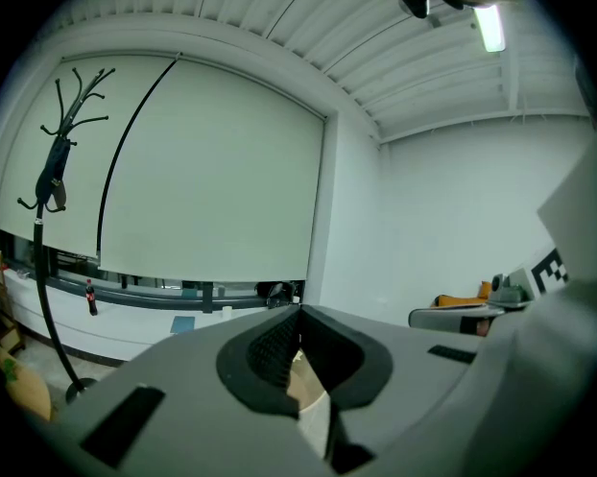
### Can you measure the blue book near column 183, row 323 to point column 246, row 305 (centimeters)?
It's about 55.4 centimeters.

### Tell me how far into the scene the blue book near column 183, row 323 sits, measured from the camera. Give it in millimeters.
It's 755 millimeters away.

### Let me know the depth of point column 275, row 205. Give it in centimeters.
Depth: 121.1 centimeters.

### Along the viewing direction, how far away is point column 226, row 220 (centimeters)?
Roughly 100.1 centimeters from the viewpoint.

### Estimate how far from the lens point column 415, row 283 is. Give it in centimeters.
Estimated at 144.5 centimeters.

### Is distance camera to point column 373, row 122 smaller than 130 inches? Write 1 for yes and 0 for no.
1

